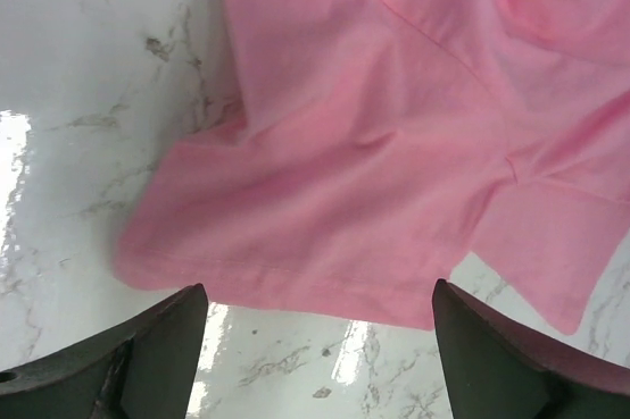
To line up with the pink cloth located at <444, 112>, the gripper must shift right.
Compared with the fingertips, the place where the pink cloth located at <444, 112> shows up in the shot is higher.
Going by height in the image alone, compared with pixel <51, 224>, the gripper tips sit lower.
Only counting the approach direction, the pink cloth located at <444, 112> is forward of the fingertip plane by 0.112m.
